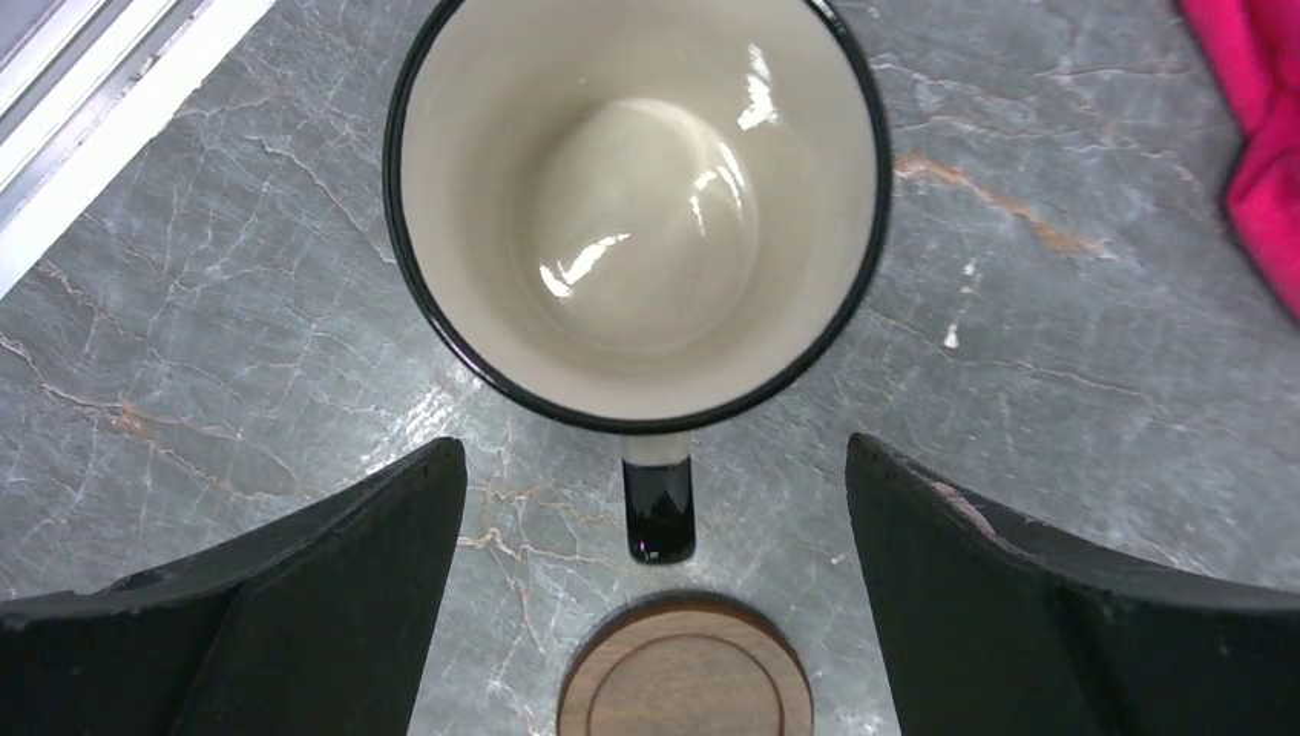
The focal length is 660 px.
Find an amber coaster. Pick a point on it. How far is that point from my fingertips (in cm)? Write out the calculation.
Where the fingertips would meet: at (651, 453), depth ~ 14.9 cm
Amber coaster: at (689, 667), depth ~ 22.8 cm
Forward = object depth - fingertip depth = 22.8 - 14.9 = 7.9 cm
Right of the fingertips ~ 1.2 cm
Down from the fingertips ~ 8.4 cm
Straight-line distance = sqrt(forward**2 + right**2 + down**2) = sqrt(7.9**2 + 1.2**2 + 8.4**2) = 11.6 cm
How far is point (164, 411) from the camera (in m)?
0.21
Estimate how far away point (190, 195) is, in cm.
20.8
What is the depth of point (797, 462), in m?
0.23
